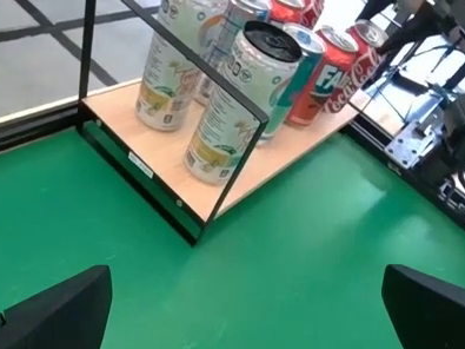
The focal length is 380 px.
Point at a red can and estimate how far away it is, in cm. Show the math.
Position in the image: (339, 57)
Edge pixels: (307, 124), (341, 31)
Size in pixels = sqrt((341 - 307)^2 + (124 - 31)^2) = 99 px
Physical size: about 12.5 cm
Depth = focal length * physical size / size in pixels = 380 * 12.5 / 99 = 48.0 cm
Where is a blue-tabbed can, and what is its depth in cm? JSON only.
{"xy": [312, 54], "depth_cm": 39.7}
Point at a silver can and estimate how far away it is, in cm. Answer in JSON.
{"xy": [263, 60], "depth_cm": 30.4}
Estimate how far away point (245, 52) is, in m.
0.308
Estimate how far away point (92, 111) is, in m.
0.425
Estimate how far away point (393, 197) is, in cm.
62.0
